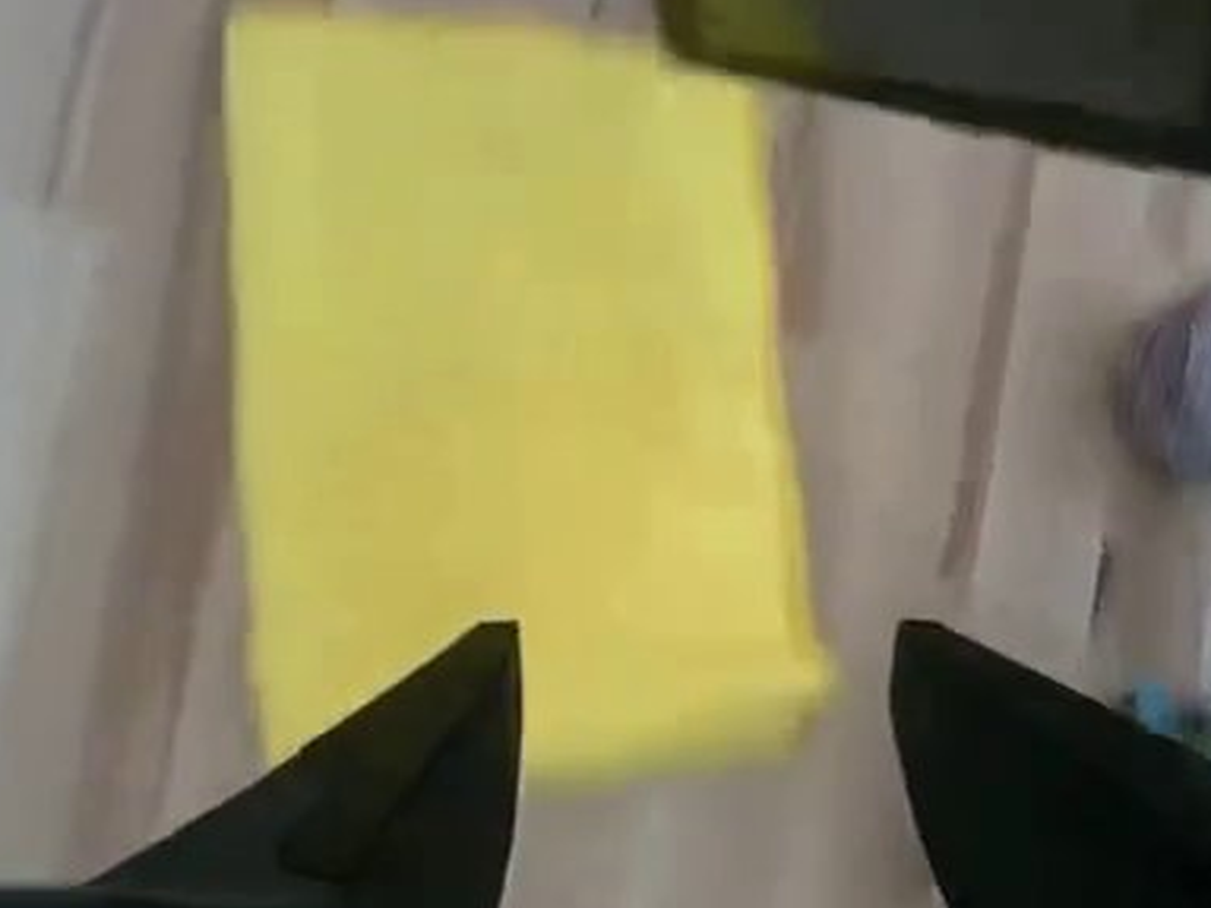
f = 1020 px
**Question:** Can I get the width of the microfiber cloth, in mm?
**Answer:** 148 mm.

